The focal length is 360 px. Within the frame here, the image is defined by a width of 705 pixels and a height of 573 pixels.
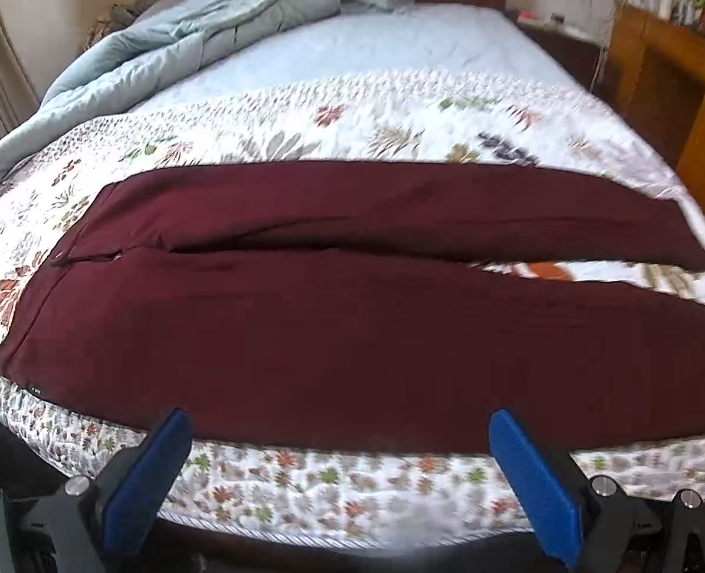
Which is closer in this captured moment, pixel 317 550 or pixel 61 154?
pixel 317 550

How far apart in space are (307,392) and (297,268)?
0.09 meters

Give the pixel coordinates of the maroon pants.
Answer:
[375,331]

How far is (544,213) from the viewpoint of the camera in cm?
28.7

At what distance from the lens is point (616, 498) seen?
0.185 ft

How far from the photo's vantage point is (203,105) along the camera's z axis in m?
0.64

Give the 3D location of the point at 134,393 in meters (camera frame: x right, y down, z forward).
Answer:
(-0.150, 0.071, 0.209)

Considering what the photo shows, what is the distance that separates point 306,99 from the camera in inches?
22.02

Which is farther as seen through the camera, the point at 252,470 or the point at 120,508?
the point at 252,470

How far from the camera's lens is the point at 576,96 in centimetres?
50.3

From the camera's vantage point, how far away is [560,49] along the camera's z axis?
4.195 feet

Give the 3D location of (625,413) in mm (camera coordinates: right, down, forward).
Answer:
(187, 82, 183)

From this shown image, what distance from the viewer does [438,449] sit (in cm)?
19.1

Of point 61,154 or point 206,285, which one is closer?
point 206,285

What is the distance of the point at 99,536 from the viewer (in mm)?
48

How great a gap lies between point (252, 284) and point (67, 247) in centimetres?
27.3

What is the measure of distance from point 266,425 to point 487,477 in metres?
0.14

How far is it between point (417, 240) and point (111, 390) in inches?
10.07
